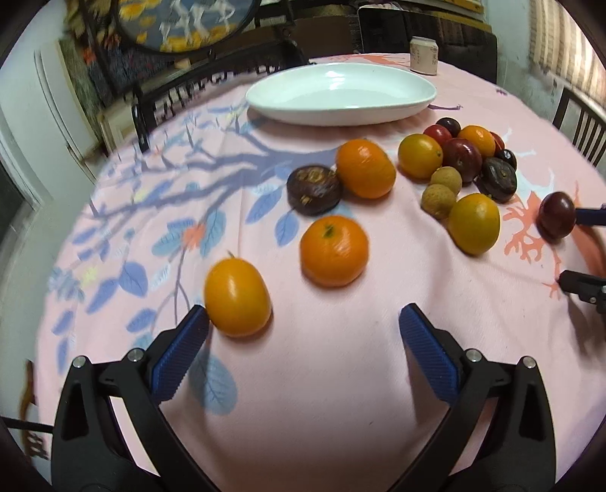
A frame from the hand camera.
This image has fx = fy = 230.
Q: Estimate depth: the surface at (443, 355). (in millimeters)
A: 66
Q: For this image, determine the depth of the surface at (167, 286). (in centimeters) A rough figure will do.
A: 14
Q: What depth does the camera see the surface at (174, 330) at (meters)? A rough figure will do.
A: 0.08
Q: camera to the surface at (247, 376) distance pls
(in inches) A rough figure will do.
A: 4
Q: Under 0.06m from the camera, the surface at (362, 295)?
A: Nope
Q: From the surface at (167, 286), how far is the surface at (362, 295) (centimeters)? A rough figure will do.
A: 13
